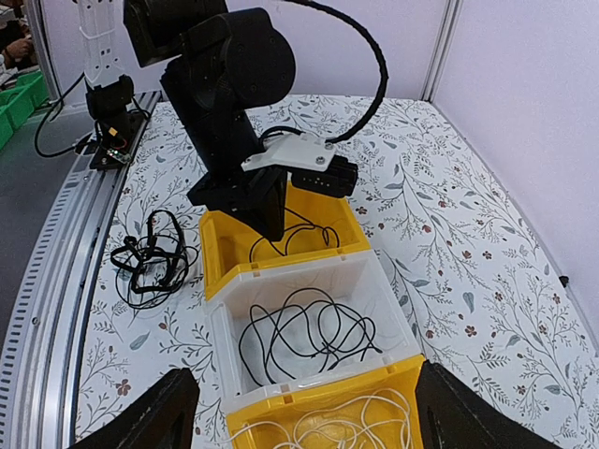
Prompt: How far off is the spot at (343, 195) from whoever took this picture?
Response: Approximately 260 millimeters.

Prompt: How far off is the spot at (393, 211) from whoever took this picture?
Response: Approximately 482 millimeters.

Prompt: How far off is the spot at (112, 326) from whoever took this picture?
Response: Approximately 319 millimeters.

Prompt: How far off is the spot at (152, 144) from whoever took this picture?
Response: Approximately 558 millimeters.

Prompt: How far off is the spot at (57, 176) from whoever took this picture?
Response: Approximately 483 millimeters.

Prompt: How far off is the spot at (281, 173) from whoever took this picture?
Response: Approximately 293 millimeters.

